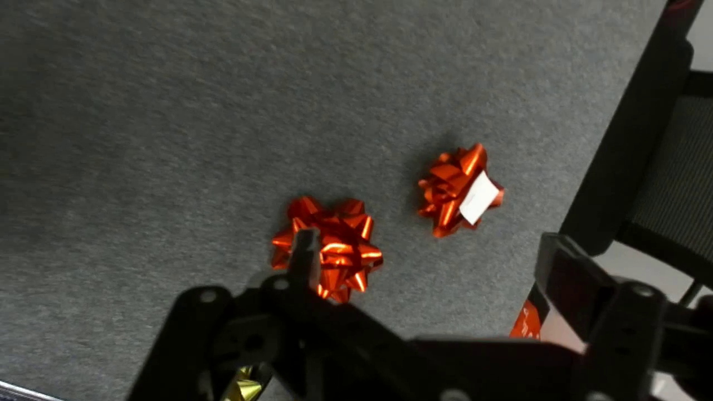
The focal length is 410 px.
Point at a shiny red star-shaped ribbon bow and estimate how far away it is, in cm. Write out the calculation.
Location: (454, 171)
Edges: (452, 154), (452, 233)
Span in the image = 233 − 154 = 79 px
Physical span ≈ 5.3 cm
Distance = focal length × physical span / span in the image = 410 × 5.3 / 79 = 27.5 cm
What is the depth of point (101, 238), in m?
0.208
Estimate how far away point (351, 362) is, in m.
0.082
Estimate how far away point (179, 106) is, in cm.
20.2
